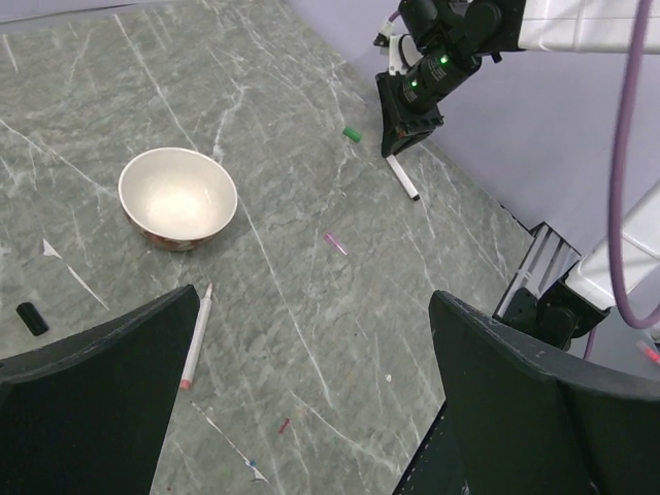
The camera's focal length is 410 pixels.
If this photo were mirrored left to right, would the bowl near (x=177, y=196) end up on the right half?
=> yes
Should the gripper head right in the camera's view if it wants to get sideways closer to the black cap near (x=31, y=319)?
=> no
